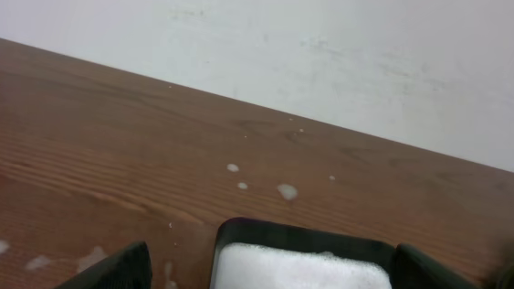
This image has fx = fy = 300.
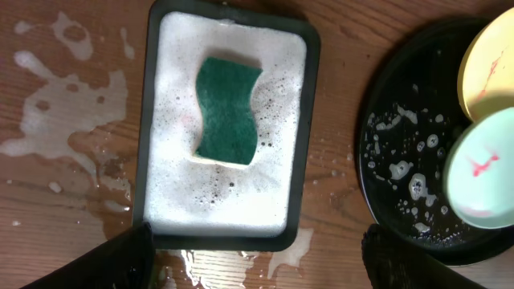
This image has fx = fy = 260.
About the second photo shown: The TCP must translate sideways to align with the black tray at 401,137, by 7.9 inches right.
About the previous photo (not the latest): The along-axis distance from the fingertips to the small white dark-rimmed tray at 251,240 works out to 5.8 inches.
